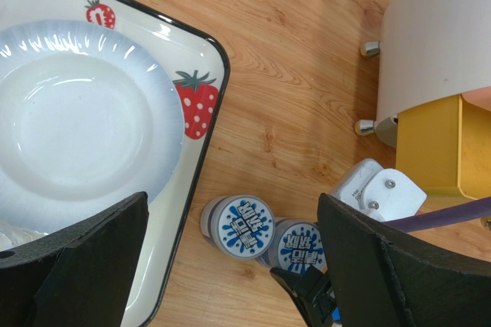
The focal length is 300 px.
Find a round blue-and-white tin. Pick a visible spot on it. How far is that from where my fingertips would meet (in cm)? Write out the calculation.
Where the fingertips would meet: at (232, 201), depth ≈ 14.9 cm
Round blue-and-white tin: at (236, 217), depth ≈ 30.0 cm
Forward = object depth - fingertip depth = 30.0 - 14.9 = 15.1 cm
Right of the fingertips ≈ 0.4 cm
Down from the fingertips ≈ 3.5 cm
Distance = √(forward² + right² + down²) = √(15.1² + 0.4² + 3.5²) = 15.5 cm
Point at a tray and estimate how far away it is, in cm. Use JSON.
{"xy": [189, 53], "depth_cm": 37.2}
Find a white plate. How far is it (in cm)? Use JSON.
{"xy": [59, 133], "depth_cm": 30.6}
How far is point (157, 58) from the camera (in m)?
0.358
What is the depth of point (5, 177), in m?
0.268
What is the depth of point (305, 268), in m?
0.314
